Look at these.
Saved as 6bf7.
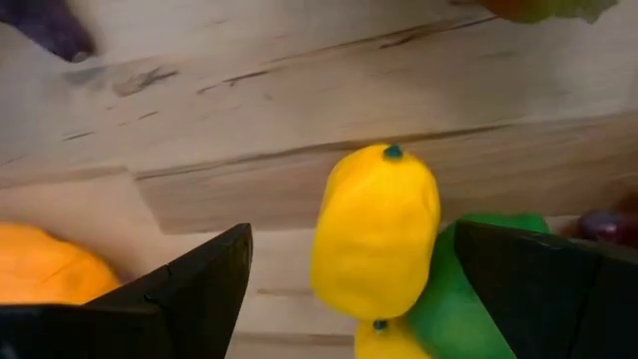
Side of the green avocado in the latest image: right.
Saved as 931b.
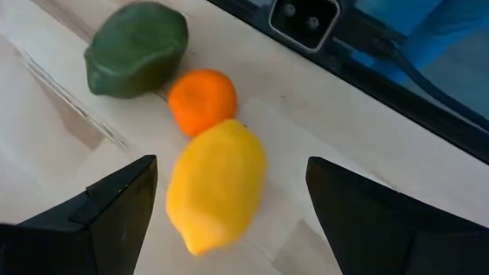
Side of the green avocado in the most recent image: left.
